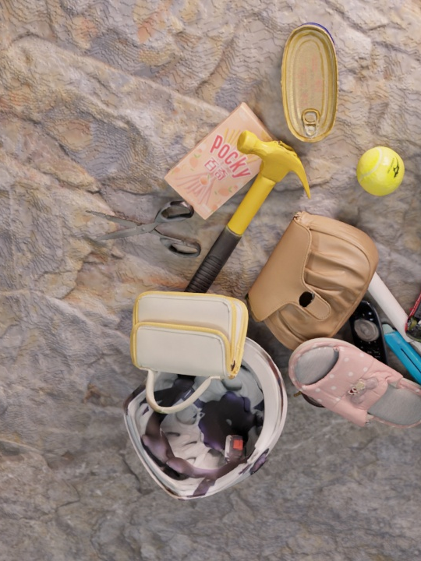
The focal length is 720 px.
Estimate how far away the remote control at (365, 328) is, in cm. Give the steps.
Opposite edges: (365, 299), (378, 360)
Actual size parallel to the image plane ≈ 9.6 cm
Apparent size = sqrt((378 - 365)^2 + (360 - 299)^2) = 62 px
Distance = focal length * actual size / apparent size = 720 * 9.6 / 62 = 111.5 cm
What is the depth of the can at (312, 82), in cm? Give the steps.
Opposite edges: (309, 23), (309, 142)
Actual size parallel to the image plane ≈ 15.7 cm
Apparent size = 142 - 23 = 119 px
Distance = focal length * actual size / apparent size = 720 * 15.7 / 119 = 95.0 cm
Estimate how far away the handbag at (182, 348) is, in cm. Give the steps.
Opposite edges: (172, 292), (172, 413)
Actual size parallel to the image plane ≈ 17.5 cm
Apparent size = 413 - 292 = 121 px
Distance = focal length * actual size / apparent size = 720 * 17.5 / 121 = 104.1 cm
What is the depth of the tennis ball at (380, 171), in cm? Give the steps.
Opposite edges: (380, 146), (380, 196)
Actual size parallel to the image plane ≈ 6.9 cm
Apparent size = 196 - 146 = 50 px
Distance = focal length * actual size / apparent size = 720 * 6.9 / 50 = 99.4 cm
